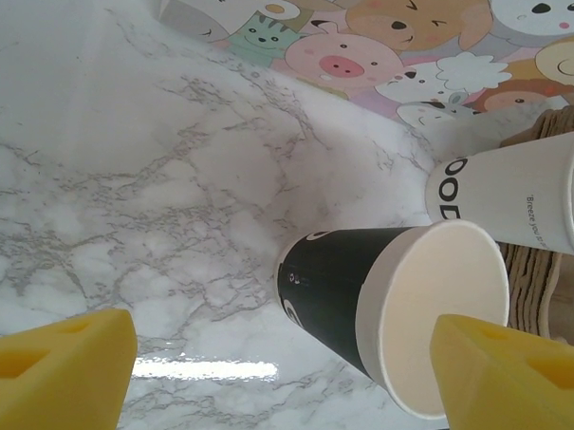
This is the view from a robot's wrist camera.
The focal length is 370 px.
How much farther into the scene does the spot at pixel (520, 255) lie than the spot at pixel (98, 342)? Round it.
Answer:
21 centimetres
how much deeper in the frame is the spot at pixel (145, 69) than the single cup at (386, 313)
Round it.
Answer:
5 centimetres
what is distance of the spot at pixel (194, 30) to the camera
Round it.
Answer:
20 centimetres
Camera distance of the spot at pixel (477, 30)? Round it.
Answer:
17 centimetres
Give me the depth of the spot at pixel (262, 108). Round it.
Answer:
23 centimetres
